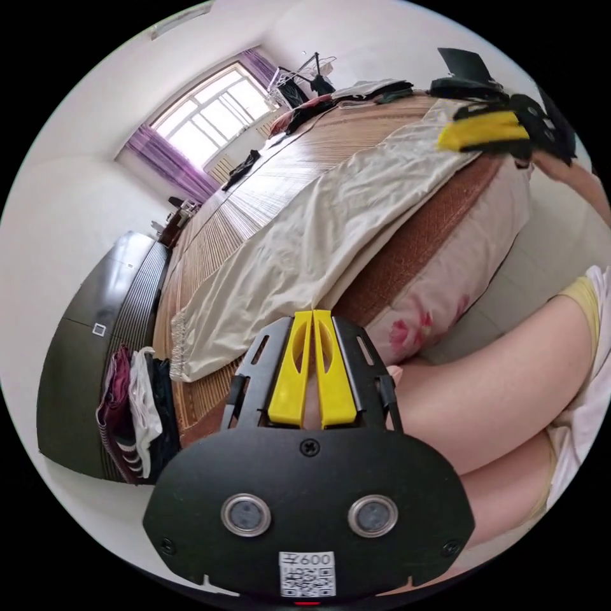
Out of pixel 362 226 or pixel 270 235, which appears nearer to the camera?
pixel 362 226

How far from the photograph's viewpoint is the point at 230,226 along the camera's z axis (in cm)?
125.5

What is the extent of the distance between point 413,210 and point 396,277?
9.06 inches

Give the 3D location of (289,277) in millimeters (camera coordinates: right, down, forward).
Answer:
(-71, -118, 597)

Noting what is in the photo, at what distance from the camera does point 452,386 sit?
26.2 cm

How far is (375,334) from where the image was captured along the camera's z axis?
0.442 metres

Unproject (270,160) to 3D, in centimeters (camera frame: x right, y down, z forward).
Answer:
(-45.2, -170.2, 158.0)

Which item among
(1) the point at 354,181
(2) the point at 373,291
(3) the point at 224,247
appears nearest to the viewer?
(2) the point at 373,291

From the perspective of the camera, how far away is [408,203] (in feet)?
1.469

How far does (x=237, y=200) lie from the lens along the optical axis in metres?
1.465

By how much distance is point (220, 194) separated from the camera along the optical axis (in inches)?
88.14

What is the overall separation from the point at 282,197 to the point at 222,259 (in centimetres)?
55.2

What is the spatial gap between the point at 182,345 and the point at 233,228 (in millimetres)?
903

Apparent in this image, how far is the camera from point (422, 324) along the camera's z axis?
1.426 feet

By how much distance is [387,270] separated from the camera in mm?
450

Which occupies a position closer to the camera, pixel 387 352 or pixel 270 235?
pixel 387 352

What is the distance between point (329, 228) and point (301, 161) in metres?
0.966

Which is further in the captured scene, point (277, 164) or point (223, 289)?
point (277, 164)

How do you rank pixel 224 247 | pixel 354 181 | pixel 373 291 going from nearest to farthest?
pixel 373 291, pixel 354 181, pixel 224 247

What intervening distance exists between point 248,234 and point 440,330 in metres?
1.080

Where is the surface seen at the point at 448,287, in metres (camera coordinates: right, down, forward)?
(0.370, -0.067, 0.398)

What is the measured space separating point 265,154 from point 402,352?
9.642ft

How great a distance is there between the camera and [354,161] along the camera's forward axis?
27.39 inches
